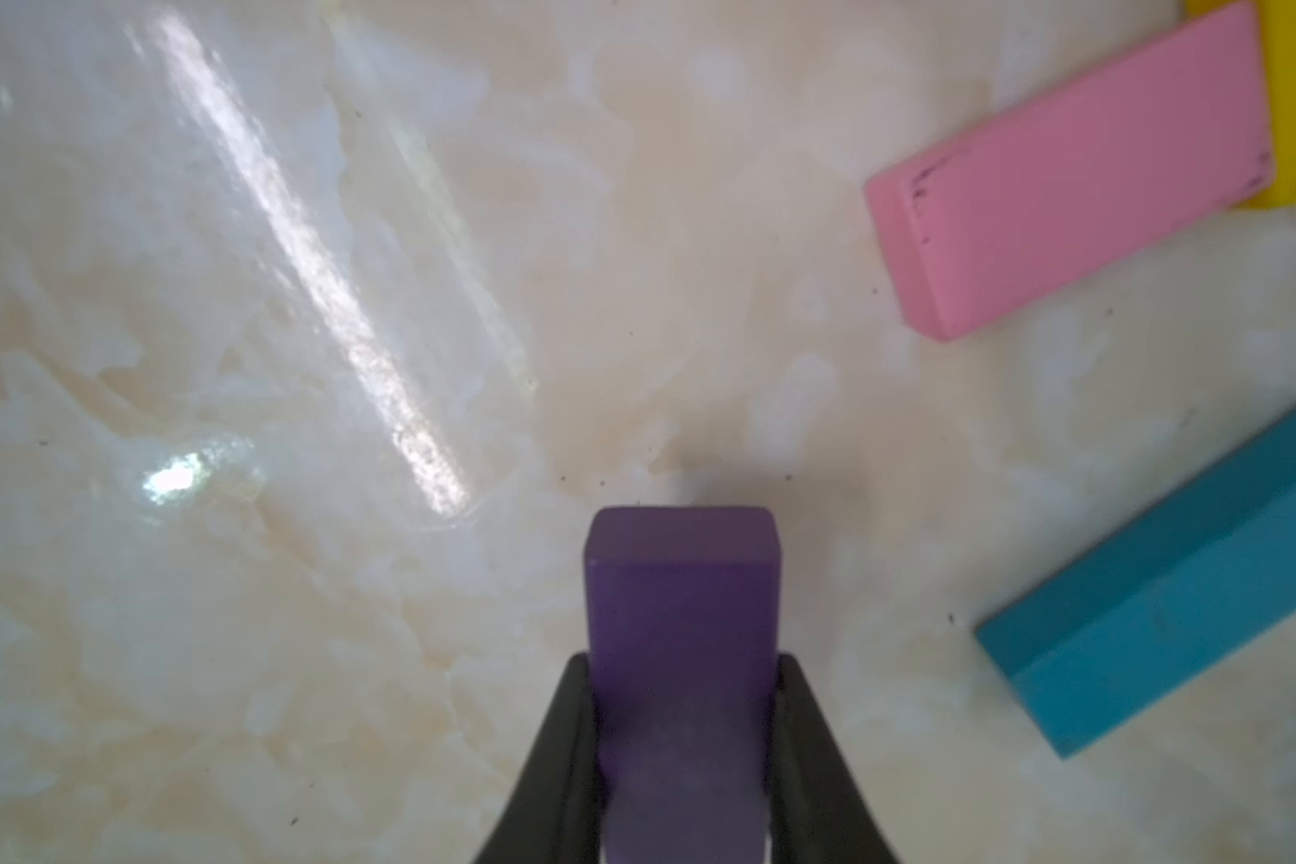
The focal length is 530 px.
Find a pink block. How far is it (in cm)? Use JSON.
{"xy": [1139, 150], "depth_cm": 8.8}
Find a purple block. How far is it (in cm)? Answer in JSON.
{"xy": [680, 568], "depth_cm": 7.6}
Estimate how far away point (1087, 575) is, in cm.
12.1
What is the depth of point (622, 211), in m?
0.098
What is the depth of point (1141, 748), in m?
0.146
